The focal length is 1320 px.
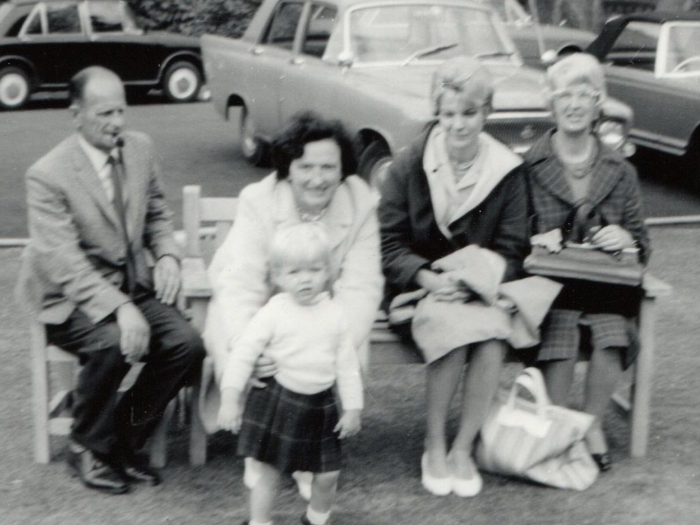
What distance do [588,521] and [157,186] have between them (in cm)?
200

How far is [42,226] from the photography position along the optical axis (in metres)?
4.60

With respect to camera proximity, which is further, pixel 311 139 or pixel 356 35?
pixel 356 35

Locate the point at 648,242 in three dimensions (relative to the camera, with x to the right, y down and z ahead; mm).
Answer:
(1141, -78, 5080)

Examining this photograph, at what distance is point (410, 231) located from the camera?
4956mm

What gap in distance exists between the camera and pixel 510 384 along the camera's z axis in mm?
6022

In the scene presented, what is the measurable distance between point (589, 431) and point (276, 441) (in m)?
1.37

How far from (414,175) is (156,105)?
13432 millimetres

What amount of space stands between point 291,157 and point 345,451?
1.27m

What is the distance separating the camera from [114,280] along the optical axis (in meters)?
4.75

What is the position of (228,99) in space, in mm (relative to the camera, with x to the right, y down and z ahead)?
(-1170, -1569, 12605)

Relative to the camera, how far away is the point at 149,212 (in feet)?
16.3

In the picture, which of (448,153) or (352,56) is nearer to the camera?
(448,153)

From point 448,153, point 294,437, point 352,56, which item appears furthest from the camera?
point 352,56

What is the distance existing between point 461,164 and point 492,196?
0.17 metres

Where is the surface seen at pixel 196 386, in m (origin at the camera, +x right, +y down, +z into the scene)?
(-0.55, 0.45, 4.75)

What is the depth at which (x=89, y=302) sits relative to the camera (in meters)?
4.56

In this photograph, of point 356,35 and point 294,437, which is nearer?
point 294,437

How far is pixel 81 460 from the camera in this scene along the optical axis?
4.72 meters

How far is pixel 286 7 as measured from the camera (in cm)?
1168

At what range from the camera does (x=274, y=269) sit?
13.8ft

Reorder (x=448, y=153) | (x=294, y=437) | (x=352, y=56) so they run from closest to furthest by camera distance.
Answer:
(x=294, y=437) → (x=448, y=153) → (x=352, y=56)

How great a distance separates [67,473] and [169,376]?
538 millimetres
